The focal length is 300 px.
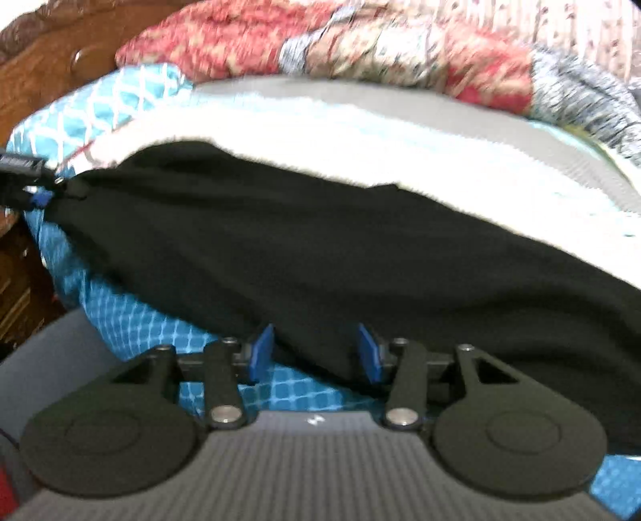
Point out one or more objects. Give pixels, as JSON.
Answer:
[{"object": "blurred black pants", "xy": [321, 257]}]

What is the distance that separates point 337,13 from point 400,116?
0.598 m

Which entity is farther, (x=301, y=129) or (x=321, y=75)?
(x=321, y=75)

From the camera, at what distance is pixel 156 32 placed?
0.730 meters

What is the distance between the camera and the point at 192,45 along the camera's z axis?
2.330 feet

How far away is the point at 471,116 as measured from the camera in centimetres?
45.8

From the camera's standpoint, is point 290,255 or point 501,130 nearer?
point 290,255

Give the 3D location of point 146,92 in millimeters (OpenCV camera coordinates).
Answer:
(-474, -469, 648)

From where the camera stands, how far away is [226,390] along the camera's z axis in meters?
0.065

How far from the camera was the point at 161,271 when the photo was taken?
0.165 meters

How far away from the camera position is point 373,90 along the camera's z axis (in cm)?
55.5

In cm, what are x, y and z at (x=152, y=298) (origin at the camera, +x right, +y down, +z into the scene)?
(-9.9, 2.3, 16.2)

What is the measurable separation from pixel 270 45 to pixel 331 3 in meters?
0.381

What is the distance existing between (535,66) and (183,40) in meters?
0.994

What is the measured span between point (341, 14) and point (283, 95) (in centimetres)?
46.4

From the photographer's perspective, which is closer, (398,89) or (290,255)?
(290,255)

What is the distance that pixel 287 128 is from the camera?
43.8 centimetres

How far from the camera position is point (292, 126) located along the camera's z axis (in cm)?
44.3
